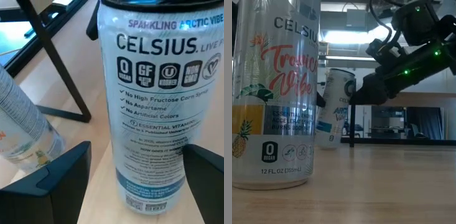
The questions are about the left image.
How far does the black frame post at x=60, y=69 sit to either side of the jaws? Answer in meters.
0.065 meters left.
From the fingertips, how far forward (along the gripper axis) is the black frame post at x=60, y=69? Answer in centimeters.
10.1 centimeters.
